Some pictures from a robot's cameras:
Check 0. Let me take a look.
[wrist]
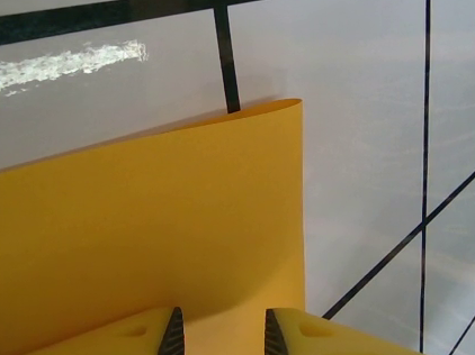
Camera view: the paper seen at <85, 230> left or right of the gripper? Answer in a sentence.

With respect to the fingers, the paper seen at <85, 230> is located on the left.

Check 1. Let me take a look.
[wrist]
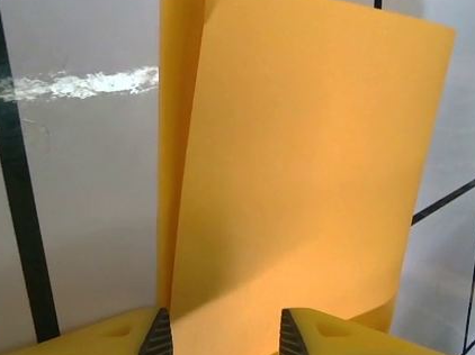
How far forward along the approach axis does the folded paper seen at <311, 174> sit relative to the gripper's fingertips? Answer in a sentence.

Only counting the approach direction, the folded paper seen at <311, 174> is forward of the fingertip plane by 3.2 centimetres.

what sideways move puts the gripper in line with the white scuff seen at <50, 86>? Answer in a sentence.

Measured sideways from the fingers, the position of the white scuff seen at <50, 86> is 2.8 centimetres to the left.

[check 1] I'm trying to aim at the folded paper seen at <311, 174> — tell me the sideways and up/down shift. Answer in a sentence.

To face the folded paper seen at <311, 174> head-on, the hand should translate 2.2 centimetres to the right and 2.0 centimetres up.

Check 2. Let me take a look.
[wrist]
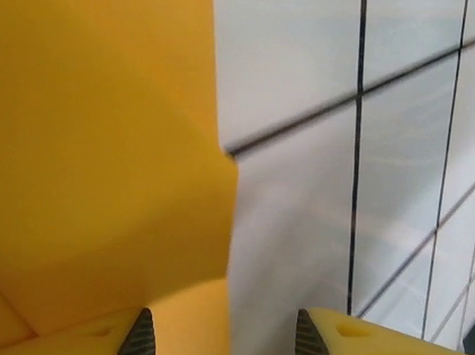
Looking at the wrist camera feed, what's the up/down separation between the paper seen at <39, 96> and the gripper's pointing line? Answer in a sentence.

Aligning the fingers with the paper seen at <39, 96>, as seen in the wrist camera, takes a vertical move of 5.1 centimetres up.

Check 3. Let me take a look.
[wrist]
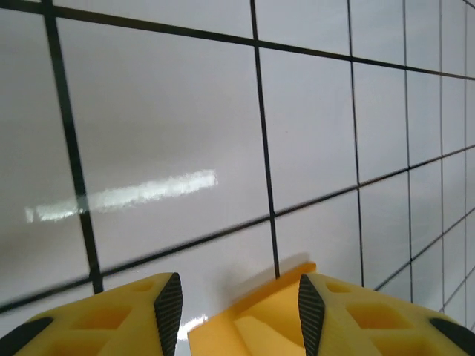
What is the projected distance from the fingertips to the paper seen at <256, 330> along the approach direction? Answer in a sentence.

The axial distance from the jaws to the paper seen at <256, 330> is 4.5 centimetres.

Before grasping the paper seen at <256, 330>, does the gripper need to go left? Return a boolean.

False

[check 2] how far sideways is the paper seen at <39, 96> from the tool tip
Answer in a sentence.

For the fingers to line up with the paper seen at <39, 96>, the hand should shift 2.9 centimetres to the left.

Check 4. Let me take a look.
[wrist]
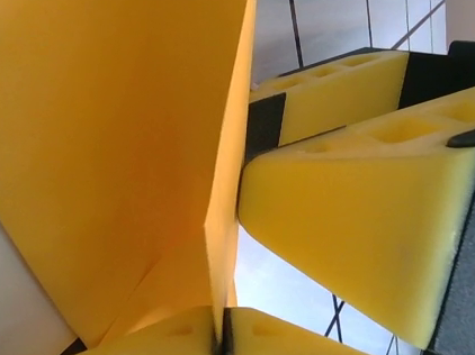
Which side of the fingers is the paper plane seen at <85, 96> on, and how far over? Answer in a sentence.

The left/right displacement of the paper plane seen at <85, 96> relative to the tool tip is 2.8 centimetres to the left.

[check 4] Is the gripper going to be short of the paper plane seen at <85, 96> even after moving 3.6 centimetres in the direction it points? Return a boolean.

False

